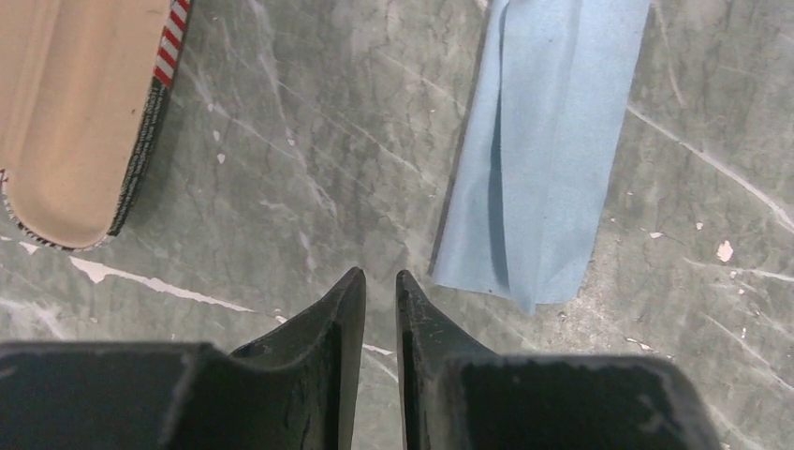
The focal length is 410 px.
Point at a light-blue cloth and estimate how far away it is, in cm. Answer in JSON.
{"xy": [561, 51], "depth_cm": 16.6}
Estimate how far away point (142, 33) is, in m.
0.189
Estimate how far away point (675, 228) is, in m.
0.171
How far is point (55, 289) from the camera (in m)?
0.210
